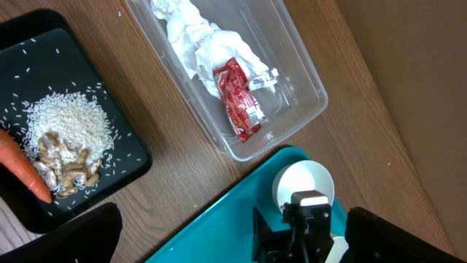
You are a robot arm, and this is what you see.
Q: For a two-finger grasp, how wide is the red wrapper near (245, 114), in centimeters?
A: 5.3
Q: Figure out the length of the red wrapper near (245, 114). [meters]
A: 0.125
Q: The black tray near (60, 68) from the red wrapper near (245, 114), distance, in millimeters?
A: 297
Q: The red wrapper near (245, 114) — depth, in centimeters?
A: 41.4
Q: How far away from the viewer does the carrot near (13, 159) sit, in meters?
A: 0.325
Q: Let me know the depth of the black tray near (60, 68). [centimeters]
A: 35.7
